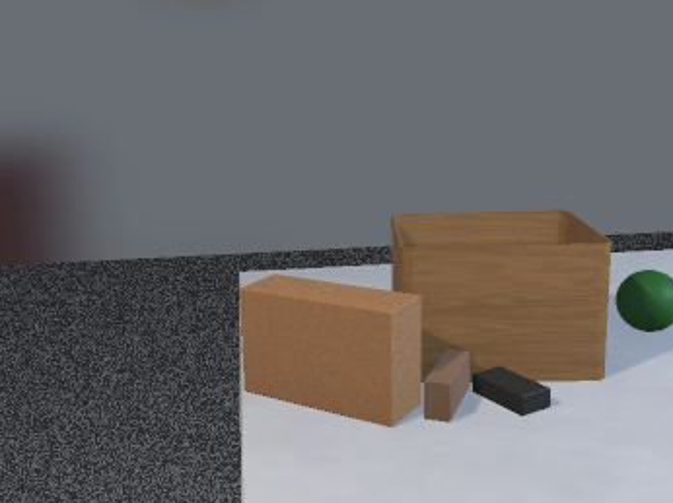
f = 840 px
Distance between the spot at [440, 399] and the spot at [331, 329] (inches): 4.3 inches
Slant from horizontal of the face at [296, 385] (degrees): 90 degrees
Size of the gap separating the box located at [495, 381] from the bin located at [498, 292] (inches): 0.2 inches
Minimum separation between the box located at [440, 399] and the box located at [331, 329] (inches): 0.4 inches
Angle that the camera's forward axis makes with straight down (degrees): 76 degrees
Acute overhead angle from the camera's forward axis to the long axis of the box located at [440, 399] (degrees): 21 degrees
